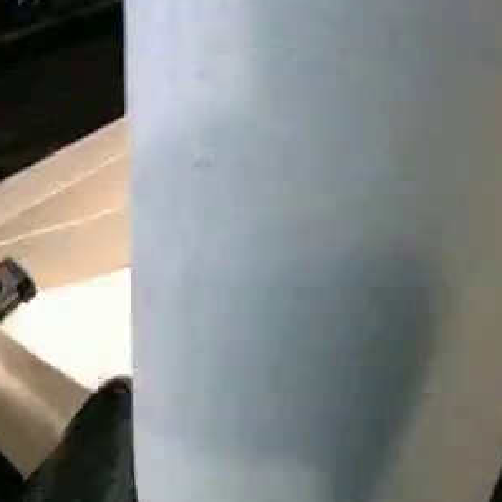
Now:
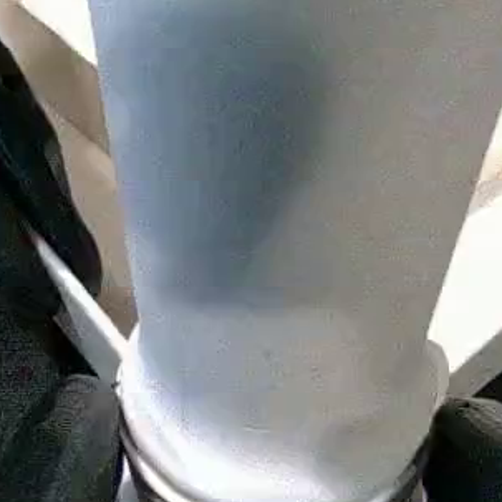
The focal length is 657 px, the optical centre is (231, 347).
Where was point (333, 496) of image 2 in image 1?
out of view
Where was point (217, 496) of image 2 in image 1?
out of view
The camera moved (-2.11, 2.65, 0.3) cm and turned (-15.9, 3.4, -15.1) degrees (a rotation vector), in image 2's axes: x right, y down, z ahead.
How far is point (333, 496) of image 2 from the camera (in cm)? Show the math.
Same point in image 1: out of view, so can't triangulate
Estimated depth ~ 9.2 cm
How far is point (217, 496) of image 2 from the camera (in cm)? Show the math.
Same point in image 1: out of view, so can't triangulate
Estimated depth ~ 9.2 cm
